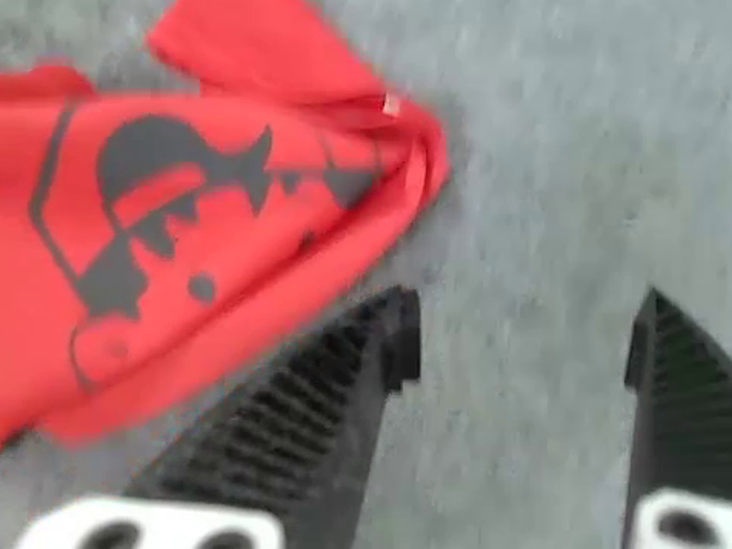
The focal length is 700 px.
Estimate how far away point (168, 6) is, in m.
0.296
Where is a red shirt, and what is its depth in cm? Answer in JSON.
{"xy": [177, 226], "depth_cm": 24.5}
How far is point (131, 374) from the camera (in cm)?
24.2
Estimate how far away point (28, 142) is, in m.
0.217
